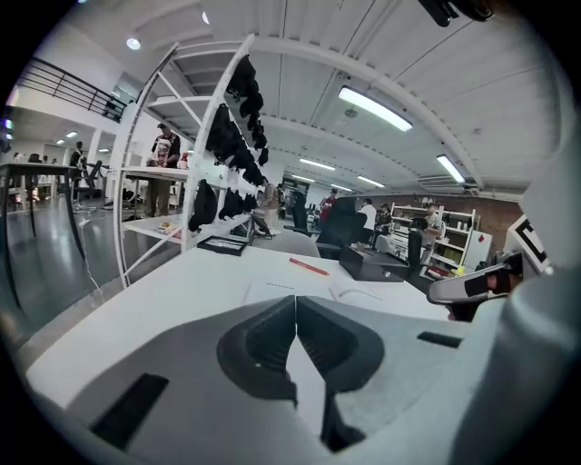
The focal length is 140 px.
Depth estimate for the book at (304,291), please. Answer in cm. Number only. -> 27.5
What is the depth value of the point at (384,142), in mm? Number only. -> 2478
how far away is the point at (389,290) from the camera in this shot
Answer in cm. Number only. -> 36.4
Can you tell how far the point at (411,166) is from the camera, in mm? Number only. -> 2944
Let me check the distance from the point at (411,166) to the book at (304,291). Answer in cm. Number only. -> 463.7
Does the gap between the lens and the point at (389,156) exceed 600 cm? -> no
